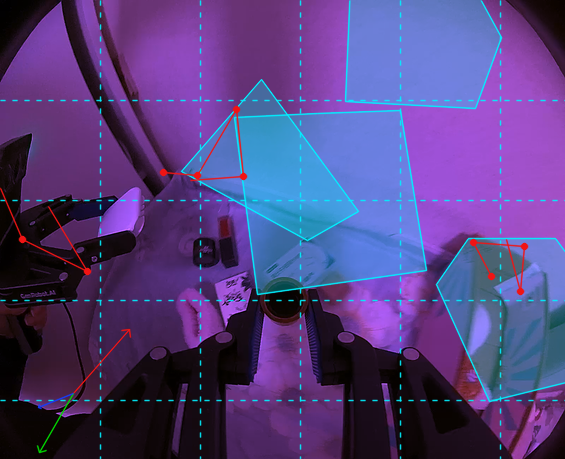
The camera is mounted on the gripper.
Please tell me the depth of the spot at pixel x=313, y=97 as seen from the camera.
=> 17.7 cm from the camera.
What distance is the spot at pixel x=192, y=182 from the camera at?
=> Around 38.3 cm.
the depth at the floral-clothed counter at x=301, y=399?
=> 19.9 cm, roughly.
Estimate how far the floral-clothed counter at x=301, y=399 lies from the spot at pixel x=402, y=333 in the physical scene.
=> Straight line: 14.5 cm.
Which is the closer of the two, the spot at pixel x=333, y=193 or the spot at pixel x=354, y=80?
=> It looks like the spot at pixel x=354, y=80 is nearer.
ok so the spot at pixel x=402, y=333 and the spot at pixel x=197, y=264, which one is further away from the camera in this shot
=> The spot at pixel x=197, y=264.
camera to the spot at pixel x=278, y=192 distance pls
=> About 31.5 cm.
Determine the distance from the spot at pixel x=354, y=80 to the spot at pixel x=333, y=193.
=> Somewhere around 15.1 cm.
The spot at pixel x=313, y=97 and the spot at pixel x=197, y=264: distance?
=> Best guess: 25.6 cm.
